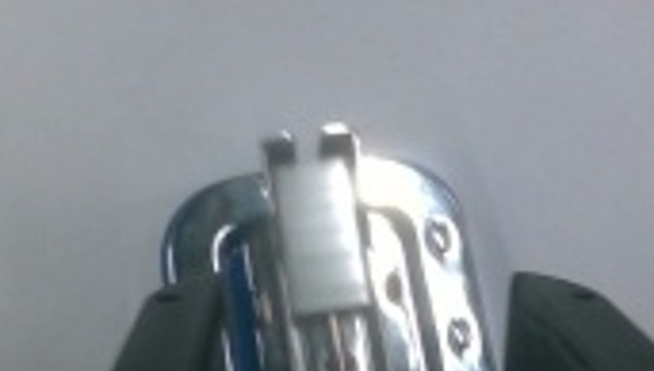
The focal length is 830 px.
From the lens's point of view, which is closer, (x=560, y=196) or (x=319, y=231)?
(x=319, y=231)

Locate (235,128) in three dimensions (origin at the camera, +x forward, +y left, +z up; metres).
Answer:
(0.169, 0.019, 0.011)

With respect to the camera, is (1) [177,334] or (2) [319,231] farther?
(2) [319,231]

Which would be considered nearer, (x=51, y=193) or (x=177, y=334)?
(x=177, y=334)

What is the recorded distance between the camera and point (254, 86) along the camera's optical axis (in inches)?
6.77

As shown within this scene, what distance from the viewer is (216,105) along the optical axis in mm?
171

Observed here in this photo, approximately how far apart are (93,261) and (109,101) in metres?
0.034

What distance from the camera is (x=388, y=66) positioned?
0.173m

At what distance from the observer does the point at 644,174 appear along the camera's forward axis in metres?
0.165

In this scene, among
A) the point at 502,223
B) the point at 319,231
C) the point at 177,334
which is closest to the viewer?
the point at 177,334

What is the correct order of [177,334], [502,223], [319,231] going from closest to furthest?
[177,334] < [319,231] < [502,223]

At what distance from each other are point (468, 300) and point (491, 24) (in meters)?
0.064

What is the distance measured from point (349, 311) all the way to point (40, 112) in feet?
0.277

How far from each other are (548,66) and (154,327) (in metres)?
0.111

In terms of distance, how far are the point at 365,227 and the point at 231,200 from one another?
0.029 meters

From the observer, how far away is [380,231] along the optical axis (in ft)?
0.454

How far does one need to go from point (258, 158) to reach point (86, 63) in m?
0.042

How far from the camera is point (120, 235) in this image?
0.161 metres

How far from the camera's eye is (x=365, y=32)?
0.578 ft

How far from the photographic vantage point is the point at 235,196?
149 millimetres

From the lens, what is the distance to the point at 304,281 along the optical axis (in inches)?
4.88

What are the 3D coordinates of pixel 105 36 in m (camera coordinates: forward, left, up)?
(0.176, 0.046, 0.031)

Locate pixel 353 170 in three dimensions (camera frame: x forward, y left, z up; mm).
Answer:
(131, -4, 2)
